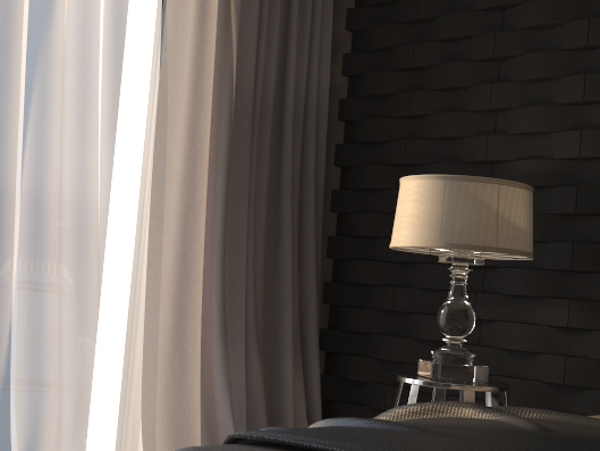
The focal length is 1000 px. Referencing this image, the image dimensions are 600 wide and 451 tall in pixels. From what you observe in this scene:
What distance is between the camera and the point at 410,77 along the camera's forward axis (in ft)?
13.5

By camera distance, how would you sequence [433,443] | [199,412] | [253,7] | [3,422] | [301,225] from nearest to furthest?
[433,443]
[3,422]
[199,412]
[253,7]
[301,225]

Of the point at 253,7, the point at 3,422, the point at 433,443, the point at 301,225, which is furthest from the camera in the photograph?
the point at 301,225

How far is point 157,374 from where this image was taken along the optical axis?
3681 millimetres

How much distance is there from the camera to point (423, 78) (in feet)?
13.3

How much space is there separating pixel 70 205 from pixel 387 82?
1.47m

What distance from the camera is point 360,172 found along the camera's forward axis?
4213 mm

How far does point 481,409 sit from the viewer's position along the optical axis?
1.94 meters

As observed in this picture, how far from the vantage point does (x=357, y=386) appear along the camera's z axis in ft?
13.6

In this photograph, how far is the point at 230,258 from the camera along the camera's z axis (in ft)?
12.8

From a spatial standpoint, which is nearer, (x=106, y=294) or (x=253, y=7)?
(x=106, y=294)

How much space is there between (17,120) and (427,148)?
1.63 m

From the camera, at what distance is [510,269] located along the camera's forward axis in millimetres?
3628

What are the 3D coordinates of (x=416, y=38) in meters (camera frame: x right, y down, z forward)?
(0.49, -0.77, 4.12)

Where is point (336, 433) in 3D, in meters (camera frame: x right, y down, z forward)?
(0.06, 0.36, 1.71)

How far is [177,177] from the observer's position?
374cm

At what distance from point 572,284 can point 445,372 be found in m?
0.69

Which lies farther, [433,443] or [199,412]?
[199,412]

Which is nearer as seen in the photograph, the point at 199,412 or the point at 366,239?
the point at 199,412

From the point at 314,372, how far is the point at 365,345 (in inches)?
9.7

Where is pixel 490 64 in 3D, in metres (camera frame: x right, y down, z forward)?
(0.74, -0.62, 3.84)

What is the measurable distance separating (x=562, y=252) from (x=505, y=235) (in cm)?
56

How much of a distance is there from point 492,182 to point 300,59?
1526 millimetres
